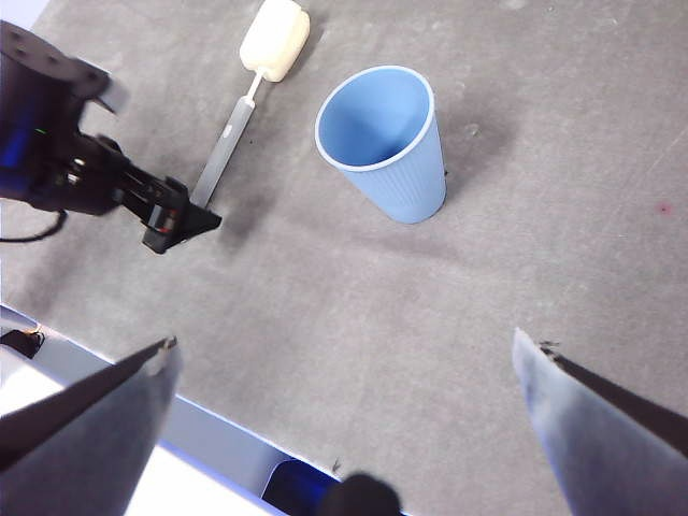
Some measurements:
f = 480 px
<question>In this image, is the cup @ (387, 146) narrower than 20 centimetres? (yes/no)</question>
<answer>yes</answer>
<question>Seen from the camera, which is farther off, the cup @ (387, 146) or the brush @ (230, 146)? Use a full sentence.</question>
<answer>Out of the cup @ (387, 146) and the brush @ (230, 146), the one further from the camera is the brush.</answer>
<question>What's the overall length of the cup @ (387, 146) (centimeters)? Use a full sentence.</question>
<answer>The maximum extent of the cup @ (387, 146) is roughly 11.3 centimetres.</answer>
